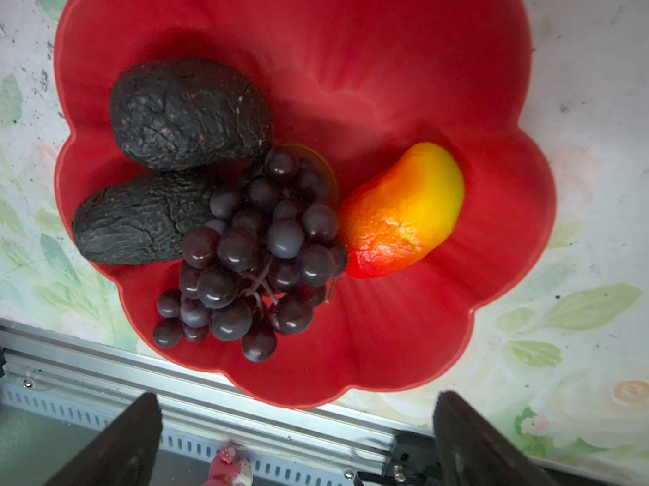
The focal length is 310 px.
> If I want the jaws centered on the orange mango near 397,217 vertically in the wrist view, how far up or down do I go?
up: 2.4 cm
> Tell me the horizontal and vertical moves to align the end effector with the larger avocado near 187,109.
left: 5.1 cm, then up: 7.0 cm
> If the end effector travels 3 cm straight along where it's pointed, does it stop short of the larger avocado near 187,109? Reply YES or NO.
YES
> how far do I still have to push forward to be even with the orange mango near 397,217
7.7 cm
